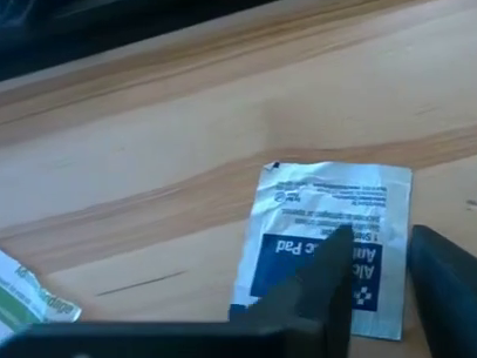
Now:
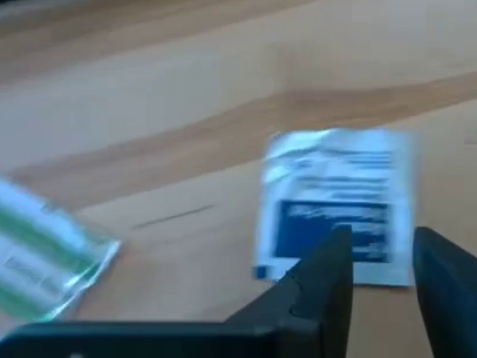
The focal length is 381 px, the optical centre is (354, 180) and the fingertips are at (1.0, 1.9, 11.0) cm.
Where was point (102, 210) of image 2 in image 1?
[73, 275]
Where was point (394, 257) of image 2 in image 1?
[387, 306]
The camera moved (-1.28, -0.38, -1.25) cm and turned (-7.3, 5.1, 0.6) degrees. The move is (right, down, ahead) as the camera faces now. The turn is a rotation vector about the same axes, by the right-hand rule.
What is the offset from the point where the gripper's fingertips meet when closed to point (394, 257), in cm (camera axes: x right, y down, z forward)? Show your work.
Same point in image 1: (387, 306)
Lens distortion: small
Corrected for the turn = (387, 306) rotated by (7.3, -5.1, -0.6) degrees = (353, 254)
Parallax in x = 353 - 394 = -41 px
Pixels from centre = 353 - 354 = -1 px
Depth = (focal length * move right - pixels from centre * move ahead) / parallax = (381 * (-1.28) - (-1) * (-1.25)) / (-41) = (-487.68 - 1.25) / (-41) = -488.93 / (-41) = 11.9 cm
Right of the camera = (x - centre x) * depth / focal length = (394 - 354) * 11.9 / 381 = 1.2 cm
Down from the camera = (y - centre y) * depth / focal length = (257 - 180) * 11.9 / 381 = 2.4 cm
Offset = (right, down, depth) - fingertips = (1.2, 2.4, 11.9) - (1.0, 1.9, 11.0) = (0.2, 0.5, 0.9) cm
Between the fingers? maybe
